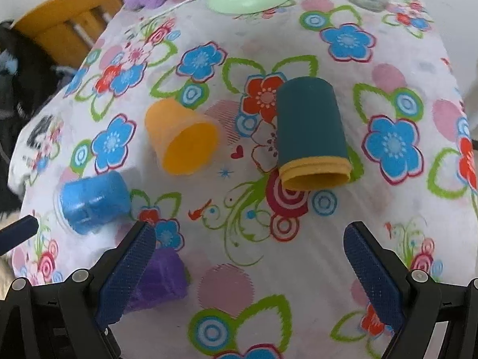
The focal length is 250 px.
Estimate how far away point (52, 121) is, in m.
0.378
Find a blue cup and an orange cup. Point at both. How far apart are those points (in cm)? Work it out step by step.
Blue cup: pixel (92, 200), depth: about 22.7 cm
Orange cup: pixel (172, 130), depth: about 21.7 cm
Difference across the image: about 12.5 cm
Depth difference = 22.7 - 21.7 = 1.0 cm
Straight-line distance = sqrt(difference across the image^2 + depth difference^2) = sqrt(12.5^2 + 1.0^2) = 12.5 cm
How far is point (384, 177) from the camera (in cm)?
23.4
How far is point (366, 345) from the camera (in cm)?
17.0
